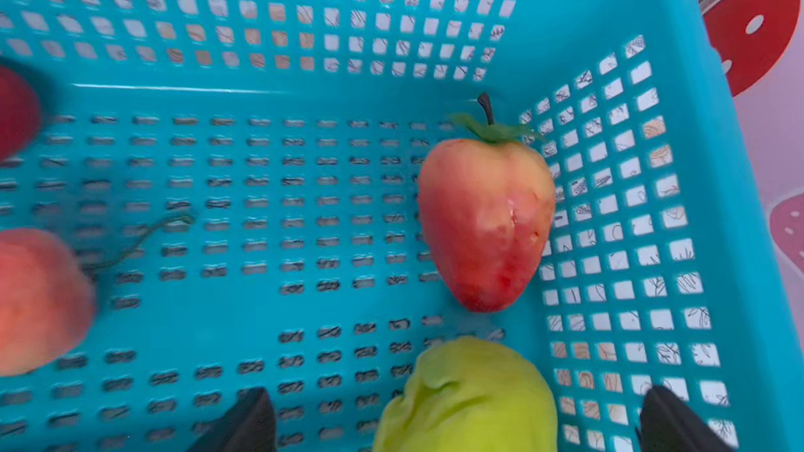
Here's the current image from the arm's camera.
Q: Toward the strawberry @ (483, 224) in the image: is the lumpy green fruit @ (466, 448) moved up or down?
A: up
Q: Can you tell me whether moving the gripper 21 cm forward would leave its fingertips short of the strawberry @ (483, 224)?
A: no
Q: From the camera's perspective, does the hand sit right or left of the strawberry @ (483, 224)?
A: left
